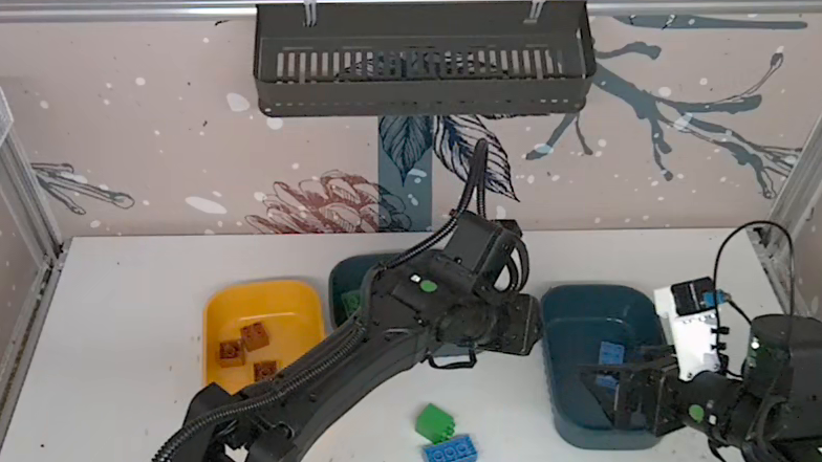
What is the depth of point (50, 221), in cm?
126.3
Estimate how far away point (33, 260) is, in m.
1.277
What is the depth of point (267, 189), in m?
1.230
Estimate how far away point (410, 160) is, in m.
1.195
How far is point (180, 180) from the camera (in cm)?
122.0
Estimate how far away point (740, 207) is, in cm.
124.5
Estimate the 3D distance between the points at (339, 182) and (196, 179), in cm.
22.7
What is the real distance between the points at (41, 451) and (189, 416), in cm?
54.0
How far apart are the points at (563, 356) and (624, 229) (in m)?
0.312
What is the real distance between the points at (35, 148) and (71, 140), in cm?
6.2
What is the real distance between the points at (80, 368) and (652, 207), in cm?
92.6
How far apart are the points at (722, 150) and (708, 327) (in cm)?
58.5
